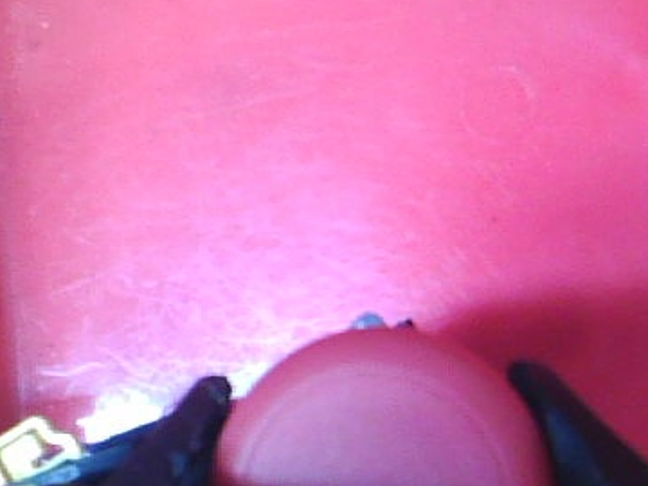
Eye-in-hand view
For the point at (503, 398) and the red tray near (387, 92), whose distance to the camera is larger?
the red tray near (387, 92)
